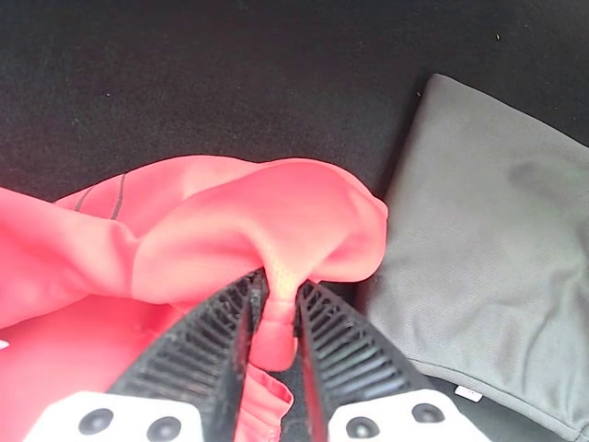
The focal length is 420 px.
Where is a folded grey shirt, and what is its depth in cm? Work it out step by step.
Pixel: (488, 239)
Edge pixels: (476, 91), (476, 390)
Size in pixels = 390 - 91 = 299 px
Real size ≈ 16.3 cm
Depth = focal length * real size / size in pixels = 420 * 16.3 / 299 = 22.9 cm
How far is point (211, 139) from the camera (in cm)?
23.3
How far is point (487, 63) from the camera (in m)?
0.252
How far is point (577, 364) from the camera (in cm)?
22.8
